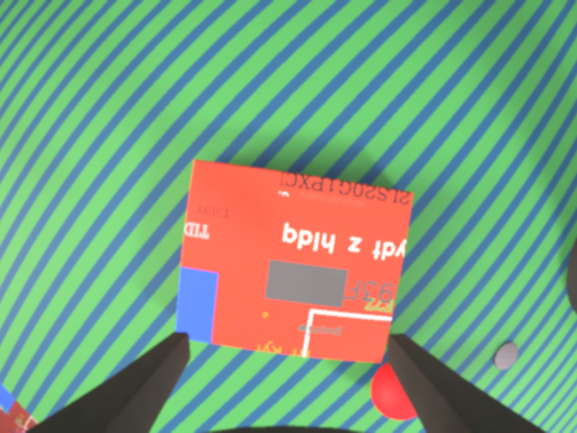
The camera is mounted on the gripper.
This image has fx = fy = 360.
Q: Depth reading at the box at (290, 262)? Give it in inches.
A: around 7.5 in
Q: what is distance between the coin at (505, 355) and the box at (290, 262)
Give it in inches.
A: around 7.0 in
Q: How far from the camera would you say the coin at (505, 355) is? Give it in inches.
A: around 8.6 in
Q: Report the depth value at point (24, 307). Give it in inches.
A: around 8.3 in
